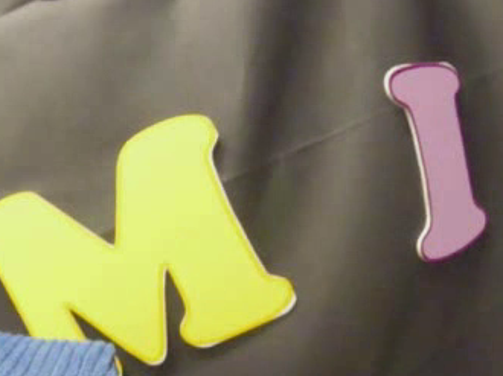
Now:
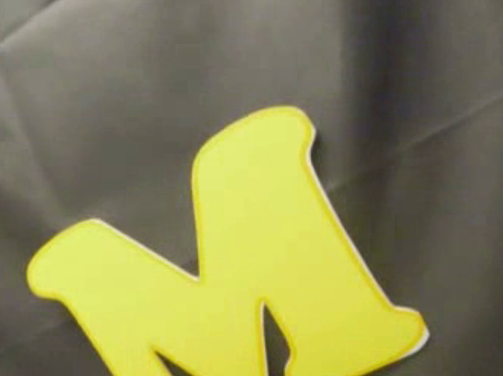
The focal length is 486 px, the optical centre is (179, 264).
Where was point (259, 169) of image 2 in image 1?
[172, 162]
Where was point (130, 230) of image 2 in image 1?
[58, 203]
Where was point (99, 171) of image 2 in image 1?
[33, 154]
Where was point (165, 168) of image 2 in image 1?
[90, 156]
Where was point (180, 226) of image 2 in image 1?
[100, 203]
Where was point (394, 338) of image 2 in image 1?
[268, 302]
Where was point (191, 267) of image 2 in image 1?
[108, 236]
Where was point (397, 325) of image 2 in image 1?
[271, 291]
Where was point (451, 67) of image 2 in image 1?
[327, 100]
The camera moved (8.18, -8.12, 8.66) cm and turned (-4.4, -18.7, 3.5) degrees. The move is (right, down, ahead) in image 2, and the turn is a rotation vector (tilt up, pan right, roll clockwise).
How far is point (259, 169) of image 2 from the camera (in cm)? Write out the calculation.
Match in image 1: (172, 162)
Lens distortion: too large to triangulate
Estimated depth ≈ 41.5 cm
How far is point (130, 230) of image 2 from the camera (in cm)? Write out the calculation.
Match in image 1: (58, 203)
Lens distortion: too large to triangulate
Estimated depth ≈ 47.1 cm
